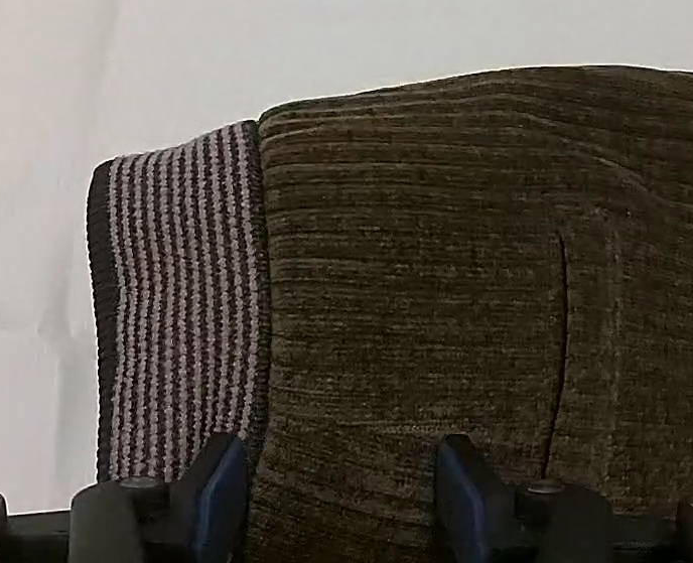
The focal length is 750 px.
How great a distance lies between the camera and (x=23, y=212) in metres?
0.226

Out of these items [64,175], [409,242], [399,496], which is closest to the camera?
[399,496]

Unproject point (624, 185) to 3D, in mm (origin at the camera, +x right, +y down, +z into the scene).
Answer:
(71, -24, 181)

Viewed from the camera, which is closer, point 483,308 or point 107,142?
point 483,308

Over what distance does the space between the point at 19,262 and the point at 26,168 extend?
0.033 m

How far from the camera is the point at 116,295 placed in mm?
161

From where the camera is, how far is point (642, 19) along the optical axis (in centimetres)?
24.9

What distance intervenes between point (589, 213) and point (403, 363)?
0.061m

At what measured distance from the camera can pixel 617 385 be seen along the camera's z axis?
16.6 centimetres

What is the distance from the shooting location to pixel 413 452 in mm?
149

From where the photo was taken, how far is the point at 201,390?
5.82 inches

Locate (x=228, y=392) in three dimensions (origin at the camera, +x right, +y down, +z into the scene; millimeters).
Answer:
(-24, 22, 147)

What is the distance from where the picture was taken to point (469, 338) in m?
0.163

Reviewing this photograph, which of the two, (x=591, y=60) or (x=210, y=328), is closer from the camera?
(x=210, y=328)

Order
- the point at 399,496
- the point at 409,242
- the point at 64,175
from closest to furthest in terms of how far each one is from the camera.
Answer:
the point at 399,496 < the point at 409,242 < the point at 64,175

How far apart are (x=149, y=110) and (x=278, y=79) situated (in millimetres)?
44

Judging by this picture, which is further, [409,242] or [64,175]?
[64,175]

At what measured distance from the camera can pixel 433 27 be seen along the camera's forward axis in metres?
0.247

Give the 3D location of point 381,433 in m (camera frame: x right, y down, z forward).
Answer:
(0.007, 0.031, 0.149)

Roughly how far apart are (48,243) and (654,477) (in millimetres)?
185

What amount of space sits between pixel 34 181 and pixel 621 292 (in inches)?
7.15

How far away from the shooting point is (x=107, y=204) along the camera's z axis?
16.8 cm

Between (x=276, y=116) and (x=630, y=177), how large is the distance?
9.1cm
